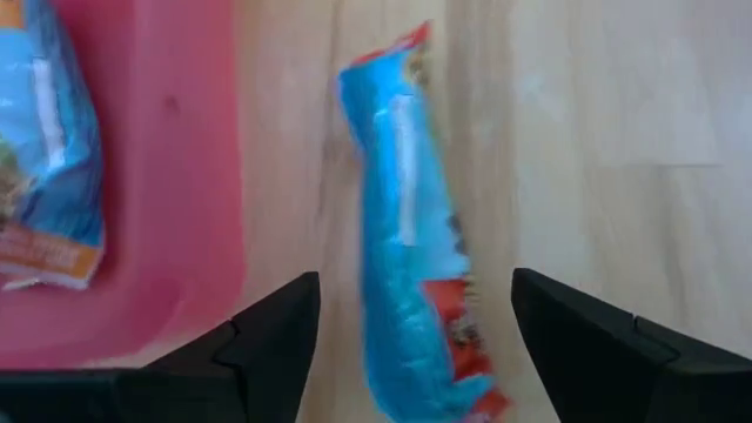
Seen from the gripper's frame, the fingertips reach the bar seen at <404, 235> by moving 0.3 cm to the left, 1.6 cm up and 0.3 cm back.
